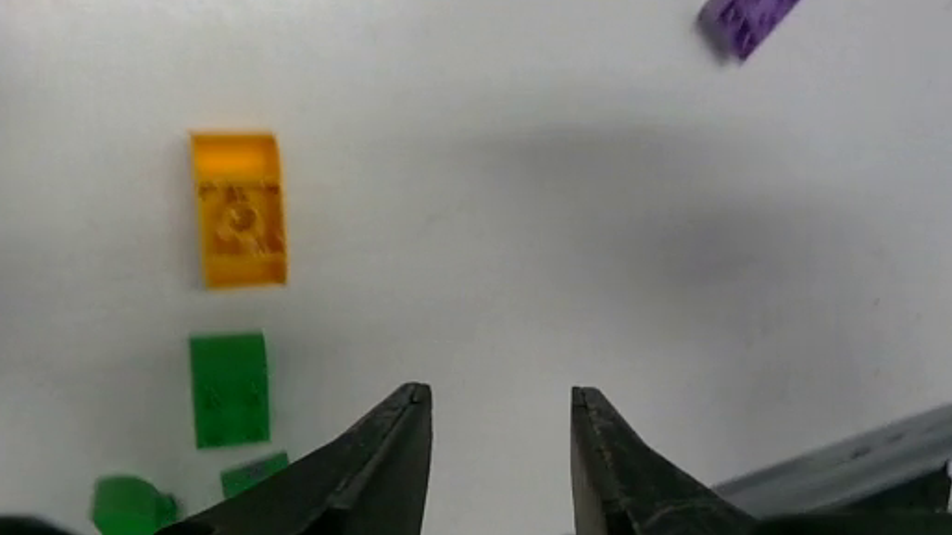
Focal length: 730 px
[request] If this photo were printed on thin paper and held up to a light, would the green lego seen at (x=228, y=363) look to the right or left of the purple lego seen at (x=747, y=8) when seen from the back?
A) left
B) right
[reply] B
[request] Is the green lego seen at (x=228, y=363) lost if only the left half of the frame is kept?
A) no
B) yes
[reply] A
[request] For an observer opposite the camera and looking at it, does the purple lego seen at (x=747, y=8) appear to the right of the orange lego seen at (x=236, y=165)?
A) no
B) yes
[reply] A
